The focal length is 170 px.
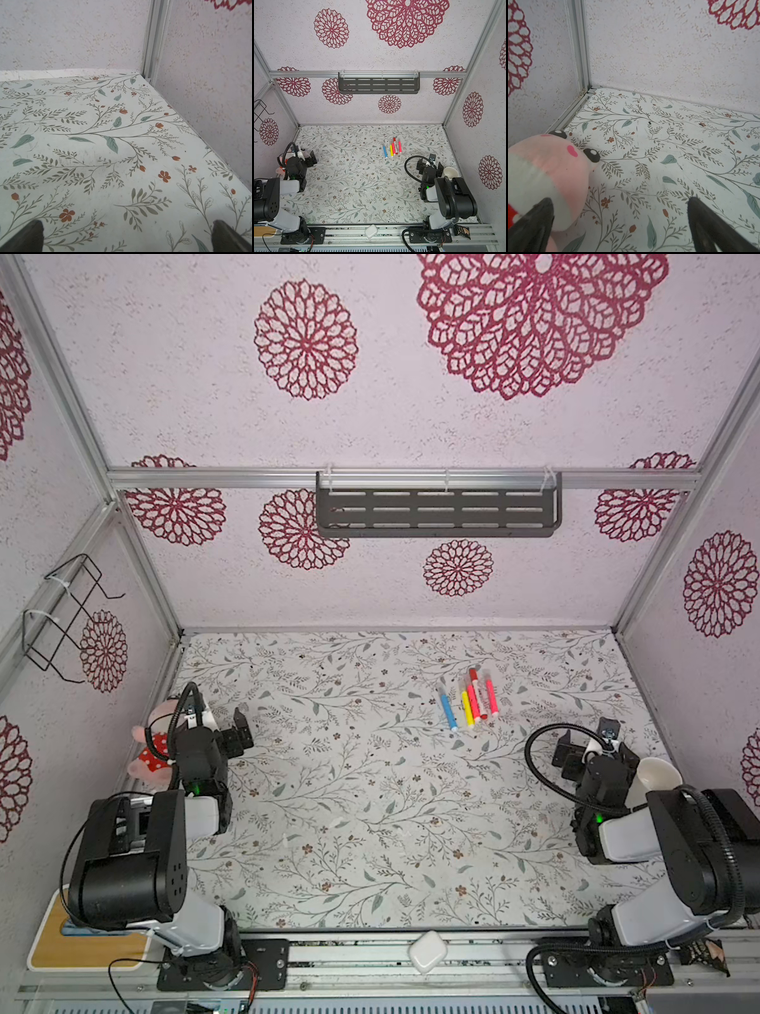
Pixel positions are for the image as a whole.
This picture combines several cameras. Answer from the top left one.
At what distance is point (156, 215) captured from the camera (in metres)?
0.19

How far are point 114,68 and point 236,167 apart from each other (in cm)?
37.8

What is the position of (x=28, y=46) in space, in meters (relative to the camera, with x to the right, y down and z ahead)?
(-0.224, -0.172, 0.407)

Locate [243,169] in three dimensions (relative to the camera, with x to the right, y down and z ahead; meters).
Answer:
(0.205, 0.071, 0.296)

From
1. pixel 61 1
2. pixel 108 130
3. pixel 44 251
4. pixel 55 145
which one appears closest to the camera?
pixel 44 251

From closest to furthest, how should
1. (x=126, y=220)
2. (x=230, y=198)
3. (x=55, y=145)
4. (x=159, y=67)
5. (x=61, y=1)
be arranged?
(x=126, y=220)
(x=230, y=198)
(x=55, y=145)
(x=61, y=1)
(x=159, y=67)

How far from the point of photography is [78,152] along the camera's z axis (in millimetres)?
249

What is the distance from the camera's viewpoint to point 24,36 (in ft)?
1.30

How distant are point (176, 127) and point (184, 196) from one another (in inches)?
5.23

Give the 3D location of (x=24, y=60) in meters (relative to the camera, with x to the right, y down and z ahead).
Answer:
(-0.241, -0.146, 0.419)

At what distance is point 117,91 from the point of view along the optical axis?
1.306 feet

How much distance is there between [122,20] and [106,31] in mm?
50

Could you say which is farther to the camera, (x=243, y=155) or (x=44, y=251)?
(x=243, y=155)

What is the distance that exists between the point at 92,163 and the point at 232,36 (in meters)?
0.30

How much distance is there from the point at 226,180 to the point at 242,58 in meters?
0.18

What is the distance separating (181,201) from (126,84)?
0.29 meters

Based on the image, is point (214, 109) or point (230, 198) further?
point (214, 109)

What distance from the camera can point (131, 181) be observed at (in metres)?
0.22

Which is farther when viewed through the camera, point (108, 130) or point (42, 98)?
point (42, 98)

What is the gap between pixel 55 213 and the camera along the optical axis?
0.18m

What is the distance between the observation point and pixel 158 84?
518 mm

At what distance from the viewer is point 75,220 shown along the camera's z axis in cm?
18.0

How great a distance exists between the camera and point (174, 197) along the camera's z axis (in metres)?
0.21
